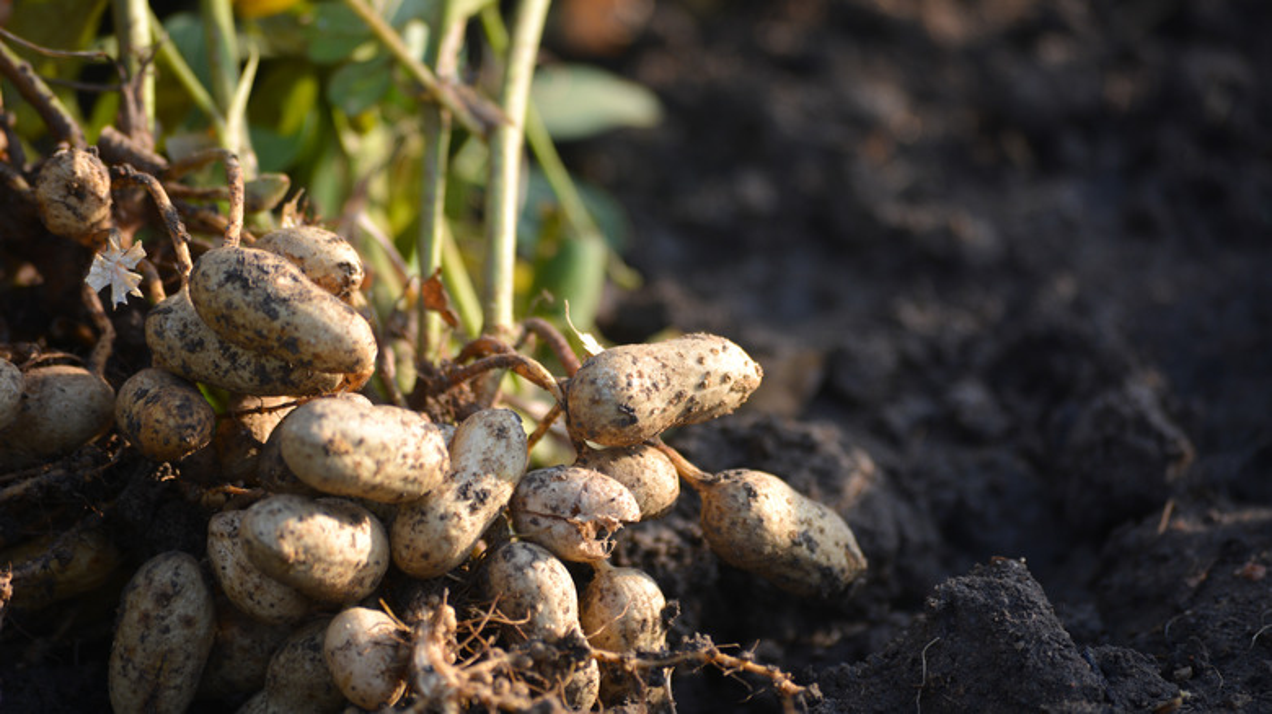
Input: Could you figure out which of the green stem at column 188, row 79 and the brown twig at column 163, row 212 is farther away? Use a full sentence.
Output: Measured from the camera, the farther of the green stem at column 188, row 79 and the brown twig at column 163, row 212 is the green stem.
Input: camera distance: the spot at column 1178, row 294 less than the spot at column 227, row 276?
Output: no
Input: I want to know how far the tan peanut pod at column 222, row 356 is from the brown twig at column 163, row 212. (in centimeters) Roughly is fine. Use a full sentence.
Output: From the tan peanut pod at column 222, row 356 to the brown twig at column 163, row 212 it is 3 cm.
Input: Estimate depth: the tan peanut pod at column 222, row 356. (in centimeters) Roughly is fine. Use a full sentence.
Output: The depth of the tan peanut pod at column 222, row 356 is 22 cm.
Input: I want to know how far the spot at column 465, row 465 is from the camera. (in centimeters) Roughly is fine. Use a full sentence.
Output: The spot at column 465, row 465 lies at roughly 22 cm from the camera.
